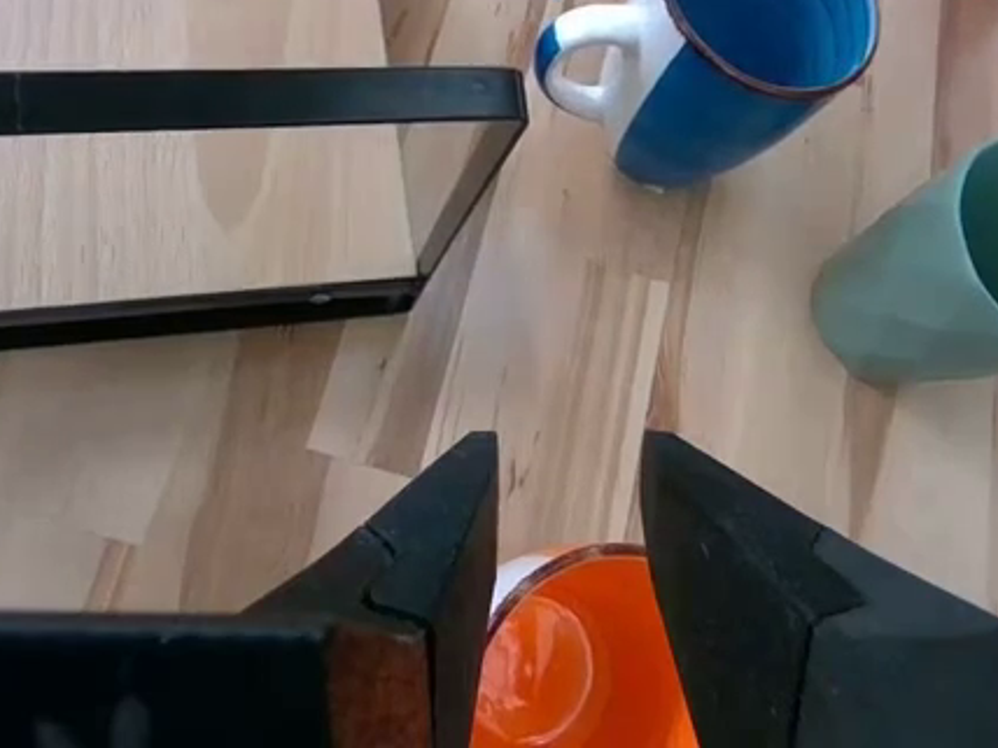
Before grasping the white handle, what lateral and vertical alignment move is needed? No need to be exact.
1 inch right / 3 inches up

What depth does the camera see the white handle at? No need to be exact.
11 inches

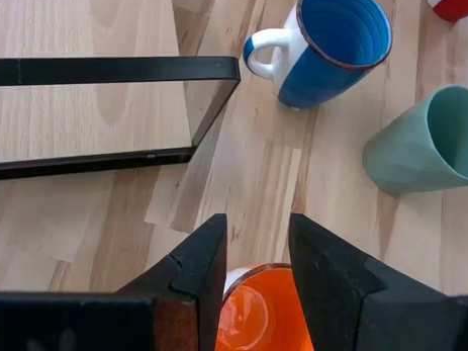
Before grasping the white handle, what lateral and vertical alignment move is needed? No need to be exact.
1 inch right / 3 inches up

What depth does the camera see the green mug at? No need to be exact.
10 inches

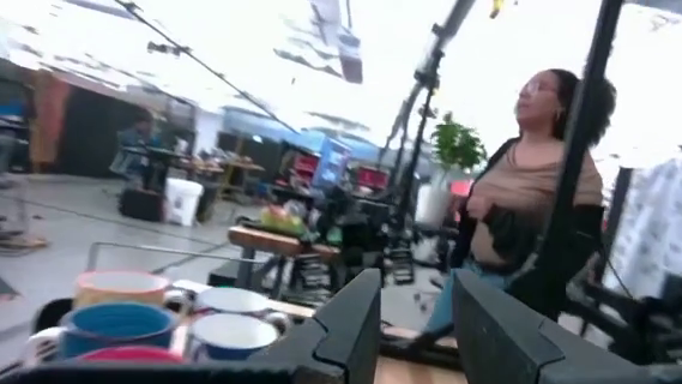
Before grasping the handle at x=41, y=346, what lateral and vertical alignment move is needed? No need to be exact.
13 inches left / 7 inches down

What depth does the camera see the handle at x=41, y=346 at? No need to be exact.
13 inches

